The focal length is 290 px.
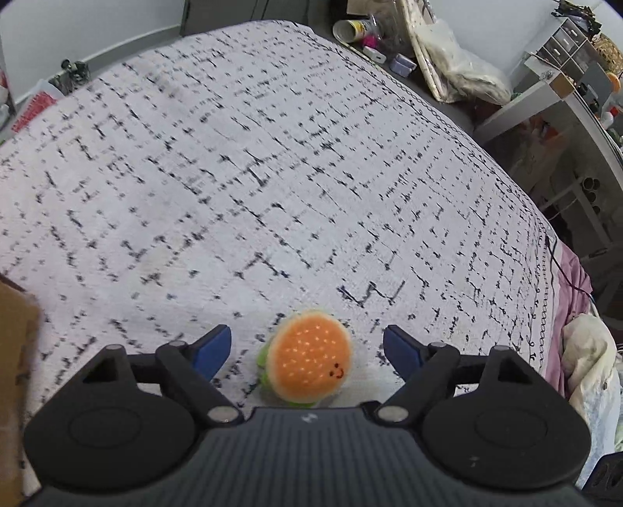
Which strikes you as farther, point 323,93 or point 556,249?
point 556,249

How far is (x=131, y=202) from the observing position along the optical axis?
19.0 cm

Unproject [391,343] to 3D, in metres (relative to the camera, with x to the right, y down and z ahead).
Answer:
(0.040, 0.040, 0.133)

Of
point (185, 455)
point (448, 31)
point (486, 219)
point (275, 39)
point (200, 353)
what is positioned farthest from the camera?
point (448, 31)

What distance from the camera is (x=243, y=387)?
0.164 m

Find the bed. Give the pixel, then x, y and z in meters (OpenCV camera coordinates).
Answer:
(273, 176), at (-0.029, -0.071, 0.236)

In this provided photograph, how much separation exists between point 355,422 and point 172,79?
1.146 ft

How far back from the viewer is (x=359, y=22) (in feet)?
1.677

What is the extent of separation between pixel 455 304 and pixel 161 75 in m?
0.393

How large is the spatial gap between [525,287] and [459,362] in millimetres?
297

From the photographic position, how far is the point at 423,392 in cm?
6.8

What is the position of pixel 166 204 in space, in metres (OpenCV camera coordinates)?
(-0.107, -0.042, 0.197)

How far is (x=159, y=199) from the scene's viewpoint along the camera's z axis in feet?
0.647

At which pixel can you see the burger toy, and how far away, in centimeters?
[310,360], 15.4 centimeters

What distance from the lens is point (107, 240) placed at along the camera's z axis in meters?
0.174

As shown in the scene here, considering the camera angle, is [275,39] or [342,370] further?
[275,39]

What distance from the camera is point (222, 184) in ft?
0.714

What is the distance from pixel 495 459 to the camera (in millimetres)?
39

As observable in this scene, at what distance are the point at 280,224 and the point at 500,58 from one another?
88.4 centimetres
